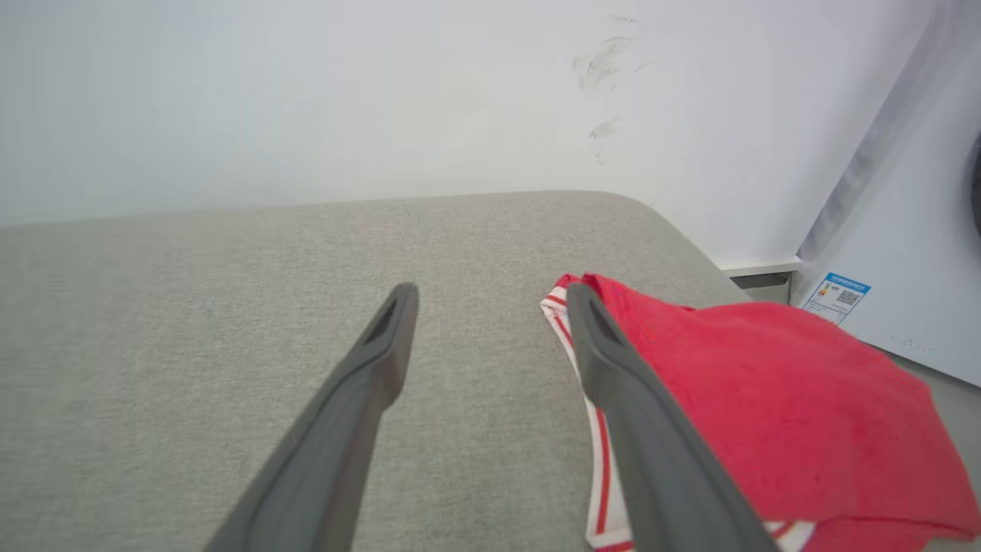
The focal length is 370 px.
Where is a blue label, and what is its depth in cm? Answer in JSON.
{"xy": [835, 294], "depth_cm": 80.6}
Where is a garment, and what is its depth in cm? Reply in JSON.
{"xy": [767, 399], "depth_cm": 17.9}
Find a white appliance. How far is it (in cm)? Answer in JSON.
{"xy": [905, 268], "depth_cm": 70.7}
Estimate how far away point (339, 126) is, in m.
0.51
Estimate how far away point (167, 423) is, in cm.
18.6
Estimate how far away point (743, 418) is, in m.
0.17
